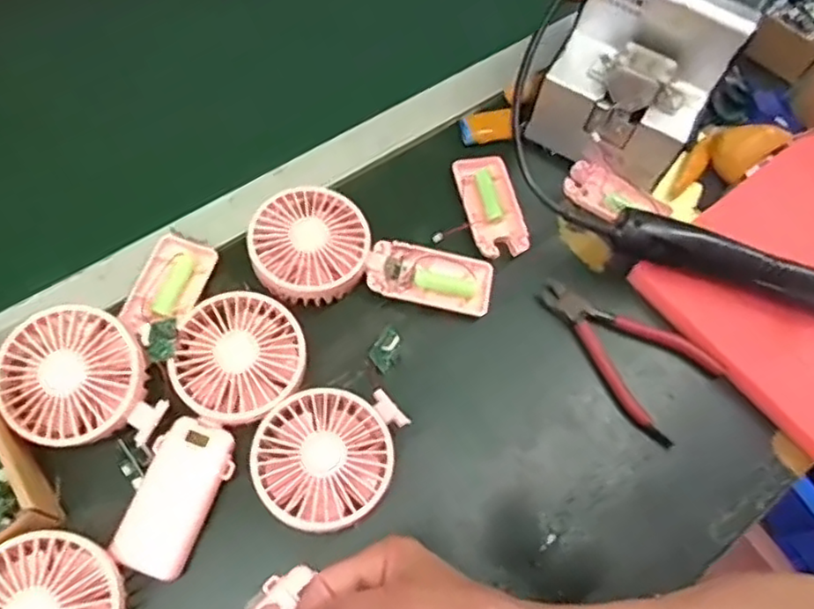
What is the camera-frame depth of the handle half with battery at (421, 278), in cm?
51.5
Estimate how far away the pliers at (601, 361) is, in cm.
51.8
